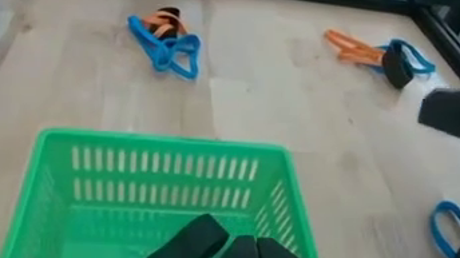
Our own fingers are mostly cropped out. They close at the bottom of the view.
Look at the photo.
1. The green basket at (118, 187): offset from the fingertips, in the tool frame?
left 7.3 centimeters / down 4.6 centimeters / forward 16.4 centimeters
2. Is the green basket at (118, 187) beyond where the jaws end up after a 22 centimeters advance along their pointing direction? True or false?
false
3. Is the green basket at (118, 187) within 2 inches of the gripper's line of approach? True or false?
false
